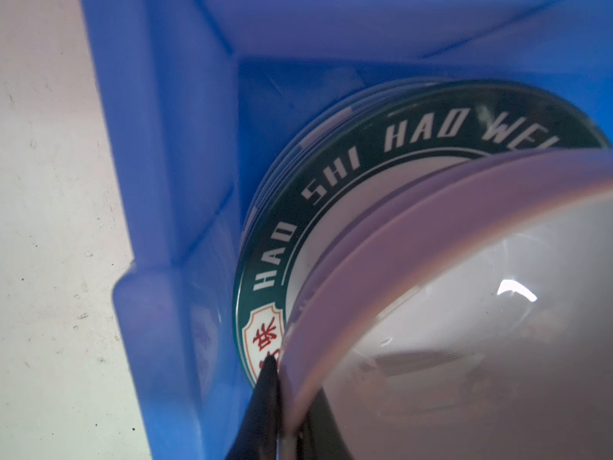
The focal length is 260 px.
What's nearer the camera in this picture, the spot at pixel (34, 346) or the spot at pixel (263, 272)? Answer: the spot at pixel (263, 272)
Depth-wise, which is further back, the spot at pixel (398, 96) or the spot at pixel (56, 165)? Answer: the spot at pixel (56, 165)
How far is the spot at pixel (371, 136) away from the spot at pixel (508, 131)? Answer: approximately 6.3 centimetres
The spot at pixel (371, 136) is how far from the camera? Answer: approximately 10.5 centimetres
